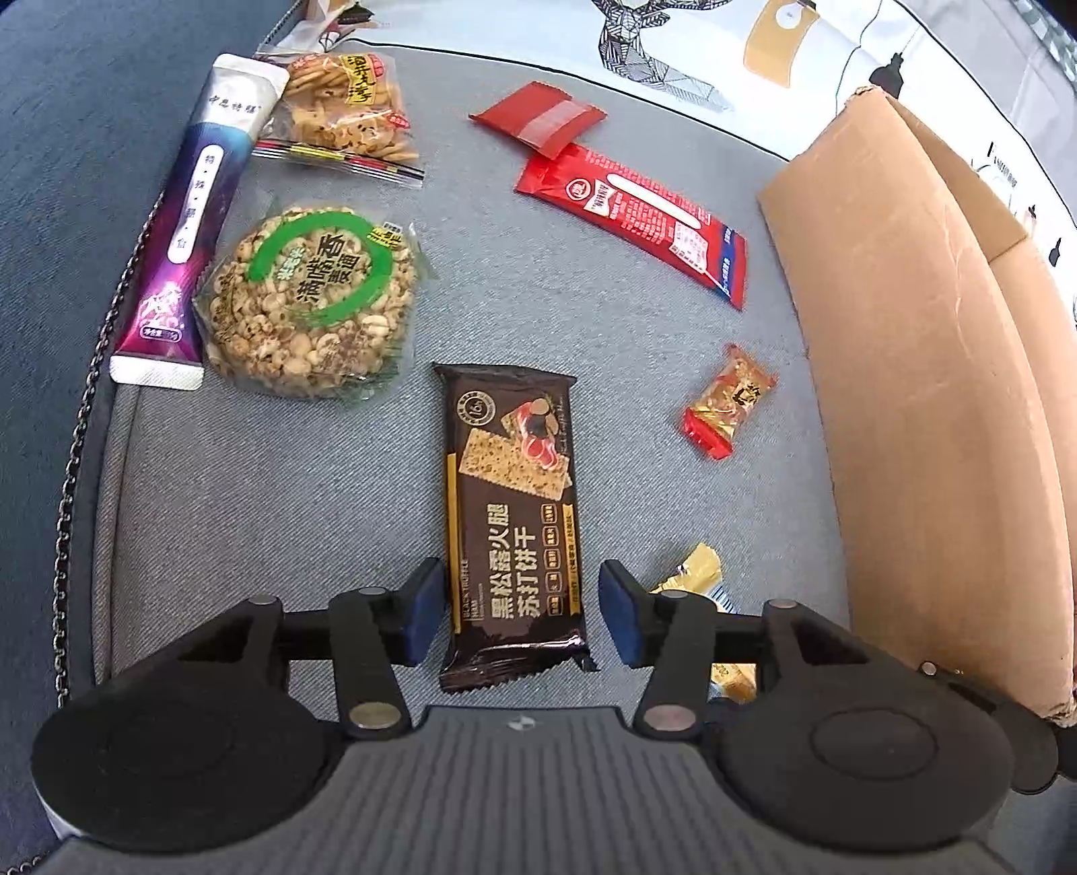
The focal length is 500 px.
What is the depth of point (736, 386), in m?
0.217
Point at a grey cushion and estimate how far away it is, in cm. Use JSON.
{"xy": [270, 512], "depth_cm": 15.8}
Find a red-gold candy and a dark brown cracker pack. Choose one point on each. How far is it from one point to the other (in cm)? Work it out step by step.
Red-gold candy: pixel (727, 404), depth ≈ 21.1 cm
Dark brown cracker pack: pixel (515, 512), depth ≈ 16.6 cm
Difference across the image ≈ 10.2 cm
Depth difference = 21.1 - 16.6 = 4.5 cm
Straight-line distance = sqrt(difference across the image^2 + depth difference^2) = sqrt(10.2^2 + 4.5^2) = 11.1 cm
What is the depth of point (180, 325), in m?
0.152
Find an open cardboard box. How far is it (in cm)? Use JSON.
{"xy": [909, 371], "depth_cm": 18.6}
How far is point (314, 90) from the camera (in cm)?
18.4
